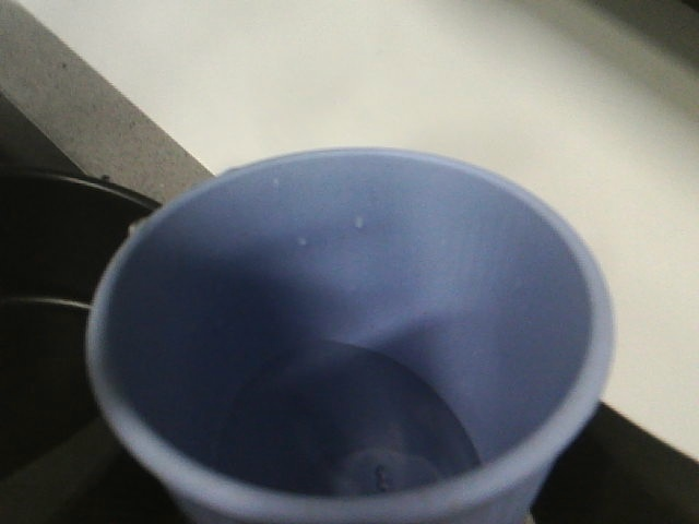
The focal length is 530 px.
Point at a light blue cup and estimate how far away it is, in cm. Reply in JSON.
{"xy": [360, 274], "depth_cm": 13.8}
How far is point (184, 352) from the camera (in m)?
0.104
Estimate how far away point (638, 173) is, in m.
0.312
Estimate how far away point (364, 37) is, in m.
0.368
